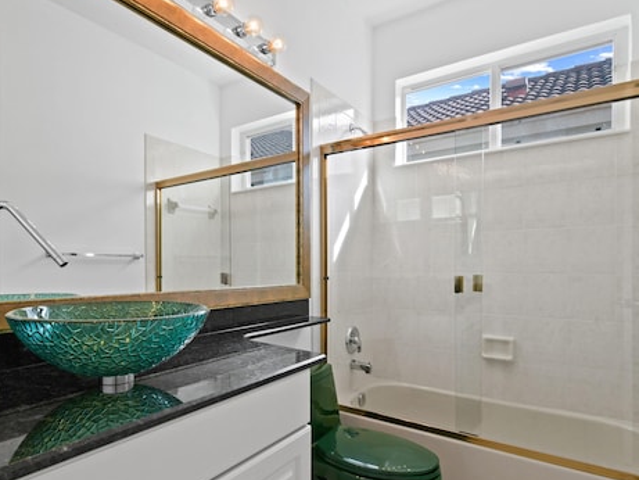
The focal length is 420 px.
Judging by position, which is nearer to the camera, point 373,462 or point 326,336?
point 373,462

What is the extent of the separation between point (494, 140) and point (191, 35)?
5.68 ft

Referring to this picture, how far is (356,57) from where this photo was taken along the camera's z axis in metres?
2.67

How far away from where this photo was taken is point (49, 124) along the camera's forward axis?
1.01 m

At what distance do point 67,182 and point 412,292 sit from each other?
1.91 meters

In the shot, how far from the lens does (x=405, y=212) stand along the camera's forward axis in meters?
2.51

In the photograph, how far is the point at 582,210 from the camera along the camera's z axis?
228 cm

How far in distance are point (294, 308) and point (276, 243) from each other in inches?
12.7

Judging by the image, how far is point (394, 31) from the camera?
2.85m

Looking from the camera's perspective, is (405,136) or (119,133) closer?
(119,133)

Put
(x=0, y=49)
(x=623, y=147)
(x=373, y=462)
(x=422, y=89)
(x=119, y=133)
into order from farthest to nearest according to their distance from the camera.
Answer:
1. (x=422, y=89)
2. (x=623, y=147)
3. (x=373, y=462)
4. (x=119, y=133)
5. (x=0, y=49)

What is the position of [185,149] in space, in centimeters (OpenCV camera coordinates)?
(-46, -31, 140)

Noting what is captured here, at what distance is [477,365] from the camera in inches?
91.4

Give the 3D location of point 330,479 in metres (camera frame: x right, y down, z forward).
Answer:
(0.04, 0.87, 1.50)

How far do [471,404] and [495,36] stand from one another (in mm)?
2027

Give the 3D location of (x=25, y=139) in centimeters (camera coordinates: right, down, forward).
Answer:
(-71, -24, 95)

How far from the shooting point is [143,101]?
4.13 ft

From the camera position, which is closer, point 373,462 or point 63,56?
point 63,56

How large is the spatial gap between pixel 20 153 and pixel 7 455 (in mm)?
719

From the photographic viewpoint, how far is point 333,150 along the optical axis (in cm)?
232

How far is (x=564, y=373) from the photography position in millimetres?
2285

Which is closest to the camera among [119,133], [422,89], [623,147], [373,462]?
[119,133]

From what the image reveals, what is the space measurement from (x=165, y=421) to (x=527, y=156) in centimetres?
233
